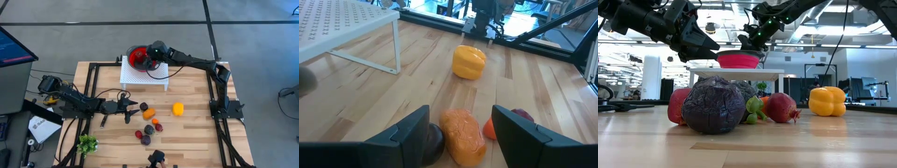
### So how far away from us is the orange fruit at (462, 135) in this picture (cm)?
About 19.9 centimeters

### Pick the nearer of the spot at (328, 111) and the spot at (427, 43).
The spot at (328, 111)

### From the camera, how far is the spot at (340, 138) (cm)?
About 22.1 centimeters

